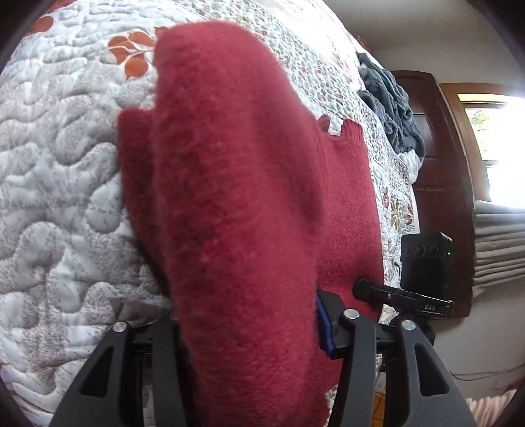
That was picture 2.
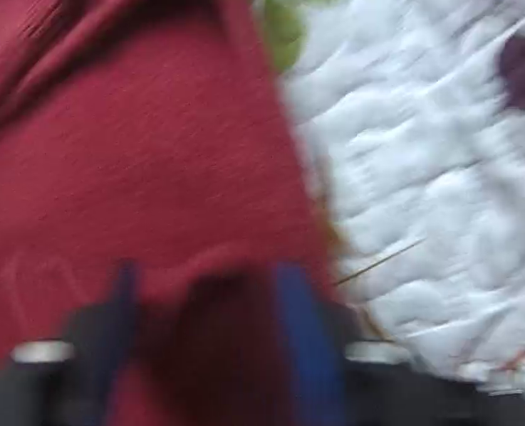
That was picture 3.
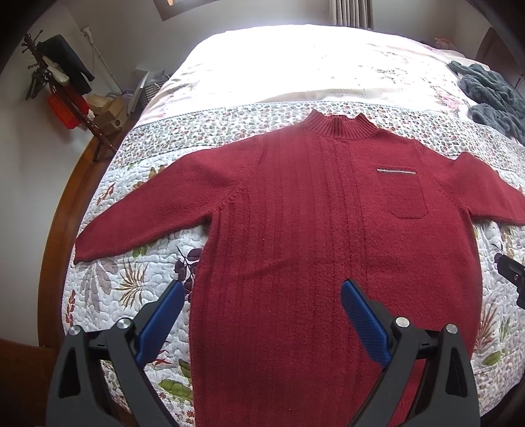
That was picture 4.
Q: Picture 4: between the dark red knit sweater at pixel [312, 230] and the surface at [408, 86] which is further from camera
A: the surface at [408, 86]
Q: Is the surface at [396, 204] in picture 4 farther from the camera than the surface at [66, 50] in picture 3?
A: yes
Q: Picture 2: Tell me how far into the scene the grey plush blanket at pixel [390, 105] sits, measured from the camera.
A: 61.9 centimetres
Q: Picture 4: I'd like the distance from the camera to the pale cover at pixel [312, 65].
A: 50.7 centimetres
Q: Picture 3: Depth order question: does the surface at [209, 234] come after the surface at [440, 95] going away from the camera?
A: yes
